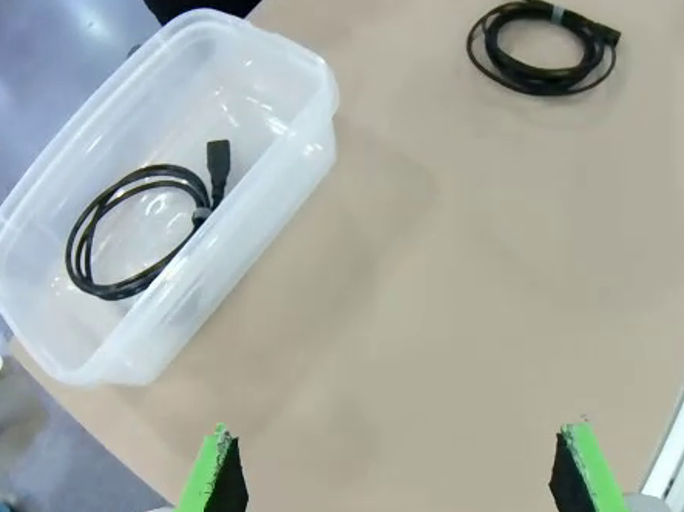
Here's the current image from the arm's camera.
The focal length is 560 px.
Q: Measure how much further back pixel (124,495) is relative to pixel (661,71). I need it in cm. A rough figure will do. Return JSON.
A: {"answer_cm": 84}
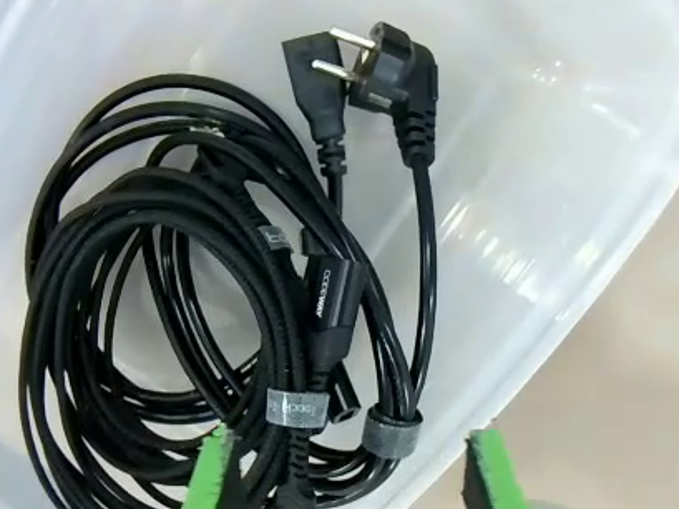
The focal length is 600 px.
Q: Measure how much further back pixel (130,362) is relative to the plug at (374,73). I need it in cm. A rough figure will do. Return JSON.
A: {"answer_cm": 8}
